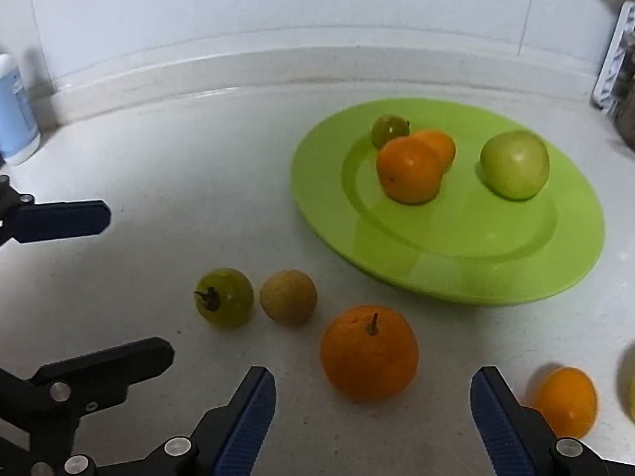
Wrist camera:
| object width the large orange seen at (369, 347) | 3.9 cm |
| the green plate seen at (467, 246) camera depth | 22.0 cm |
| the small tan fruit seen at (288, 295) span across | 2.7 cm |
